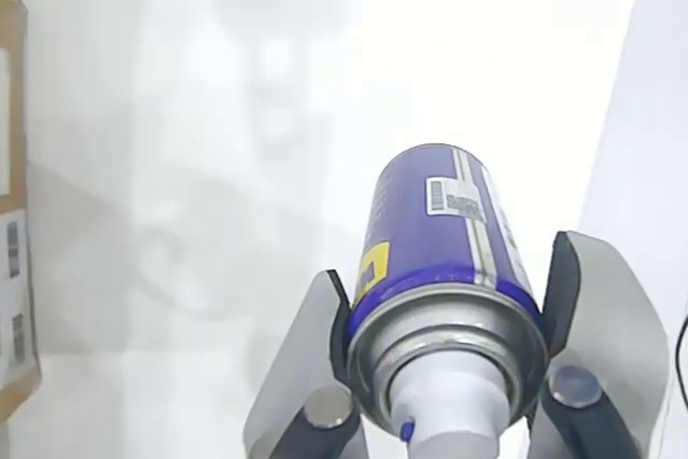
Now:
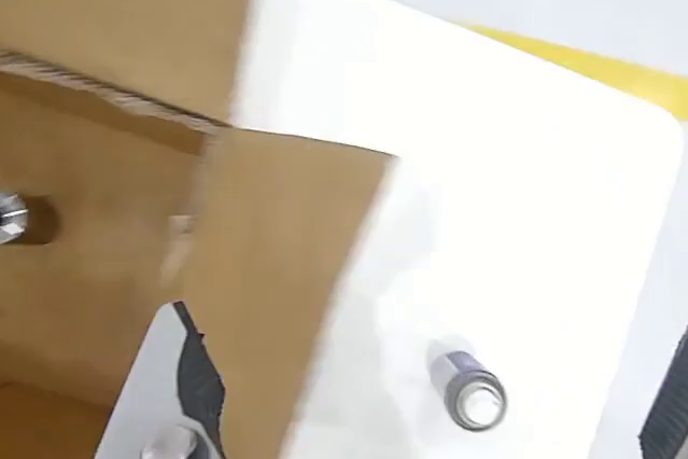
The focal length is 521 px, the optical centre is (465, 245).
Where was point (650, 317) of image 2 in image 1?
[651, 136]
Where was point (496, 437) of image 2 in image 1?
hidden
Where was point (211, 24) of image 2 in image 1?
out of view
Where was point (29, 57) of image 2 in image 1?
out of view
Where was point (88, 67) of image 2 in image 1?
out of view
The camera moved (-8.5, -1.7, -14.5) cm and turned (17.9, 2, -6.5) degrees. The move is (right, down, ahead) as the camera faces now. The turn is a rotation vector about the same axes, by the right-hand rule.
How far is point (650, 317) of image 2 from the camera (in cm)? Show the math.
Match in image 1: (651, 136)
Lens distortion: small
Without the rotation = (651, 136) rotated by (-17.9, -2, 6.5) degrees = (631, 321)
Disparity in x = 631 - 650 = -19 px
Pixels from centre = 631 - 465 = 166 px
Depth = (focal length * move right - pixels from centre * move ahead) / disparity = (521 * (-8.5) - 166 * (-14.5)) / (-19) = (-4428.5 - (-2407)) / (-19) = -2021.5 / (-19) = 106.4 cm
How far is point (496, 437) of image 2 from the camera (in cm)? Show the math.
Match in image 1: hidden, so can't triangulate
Depth: about 45.4 cm
